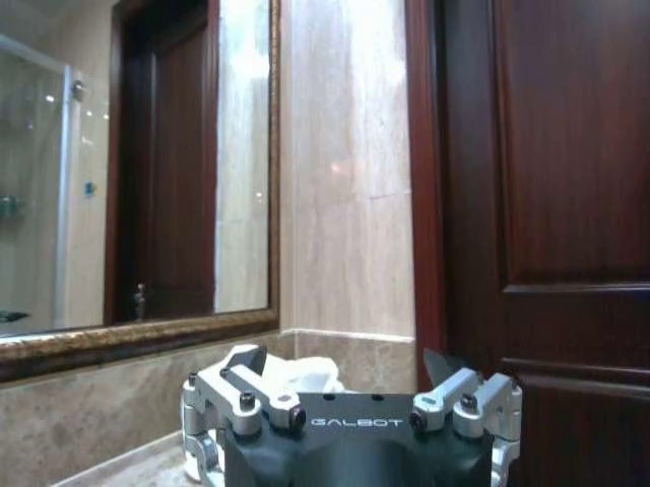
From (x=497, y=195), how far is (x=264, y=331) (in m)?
0.679

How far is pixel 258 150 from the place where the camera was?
120.4 cm

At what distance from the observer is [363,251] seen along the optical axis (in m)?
0.949

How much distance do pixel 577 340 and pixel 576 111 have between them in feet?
1.333

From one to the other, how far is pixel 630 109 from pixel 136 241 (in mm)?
1956

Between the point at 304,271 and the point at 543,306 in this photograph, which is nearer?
the point at 543,306

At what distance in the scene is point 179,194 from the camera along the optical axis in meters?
1.574

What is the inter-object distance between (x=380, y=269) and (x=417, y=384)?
0.799ft

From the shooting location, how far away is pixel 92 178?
1.803 m

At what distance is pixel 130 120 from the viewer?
1.750 meters

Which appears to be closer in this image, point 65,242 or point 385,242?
point 385,242

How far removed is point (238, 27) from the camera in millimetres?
1315

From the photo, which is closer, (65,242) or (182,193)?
(182,193)

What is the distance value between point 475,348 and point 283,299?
21.64 inches

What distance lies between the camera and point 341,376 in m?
0.930

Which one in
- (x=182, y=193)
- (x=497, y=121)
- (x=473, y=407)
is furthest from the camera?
(x=182, y=193)

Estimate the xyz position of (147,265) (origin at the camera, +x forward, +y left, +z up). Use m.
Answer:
(1.663, 0.902, -0.071)

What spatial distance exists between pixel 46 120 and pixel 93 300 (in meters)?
1.030

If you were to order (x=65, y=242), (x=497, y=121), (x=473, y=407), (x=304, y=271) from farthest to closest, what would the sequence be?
(x=65, y=242)
(x=304, y=271)
(x=497, y=121)
(x=473, y=407)

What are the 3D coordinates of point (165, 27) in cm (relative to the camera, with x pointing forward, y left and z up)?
(173.6, 85.2, 86.1)

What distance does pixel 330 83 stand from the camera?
1.067 m

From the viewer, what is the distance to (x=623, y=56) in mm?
745

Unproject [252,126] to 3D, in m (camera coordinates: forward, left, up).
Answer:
(1.239, 0.280, 0.337)
